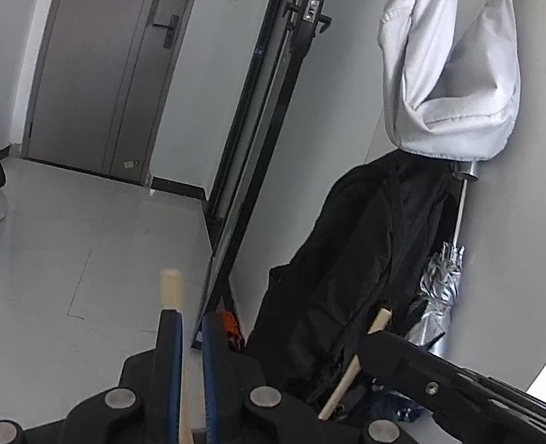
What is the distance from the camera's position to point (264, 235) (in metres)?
1.17

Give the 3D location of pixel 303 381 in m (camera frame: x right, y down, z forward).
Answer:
(0.048, 0.207, 0.473)

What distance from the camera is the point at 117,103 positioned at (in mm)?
2107

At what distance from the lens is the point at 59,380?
2.505 feet

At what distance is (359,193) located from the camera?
533mm

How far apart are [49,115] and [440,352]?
7.843 ft

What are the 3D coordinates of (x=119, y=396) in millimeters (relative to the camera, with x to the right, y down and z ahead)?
(-31, 37, 70)

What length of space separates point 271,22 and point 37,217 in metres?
1.57

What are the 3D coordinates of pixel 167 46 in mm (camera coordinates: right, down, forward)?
(-585, -1056, 2053)

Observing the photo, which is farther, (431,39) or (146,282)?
(146,282)

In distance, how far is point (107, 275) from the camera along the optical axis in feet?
4.17

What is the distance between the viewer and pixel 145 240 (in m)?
1.66

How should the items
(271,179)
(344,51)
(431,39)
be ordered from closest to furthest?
(431,39)
(344,51)
(271,179)

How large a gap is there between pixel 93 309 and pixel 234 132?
138.9cm

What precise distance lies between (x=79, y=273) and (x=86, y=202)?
0.71 m

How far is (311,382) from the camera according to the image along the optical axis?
1.527 feet

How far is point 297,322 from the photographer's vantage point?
47.3 cm

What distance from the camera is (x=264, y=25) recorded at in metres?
1.88

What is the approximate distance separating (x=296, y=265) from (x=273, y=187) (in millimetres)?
561

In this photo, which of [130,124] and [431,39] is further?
[130,124]

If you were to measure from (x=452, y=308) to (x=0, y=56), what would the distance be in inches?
83.05

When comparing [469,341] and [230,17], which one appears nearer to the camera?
[469,341]

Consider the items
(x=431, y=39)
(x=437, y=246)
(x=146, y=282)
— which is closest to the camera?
(x=431, y=39)
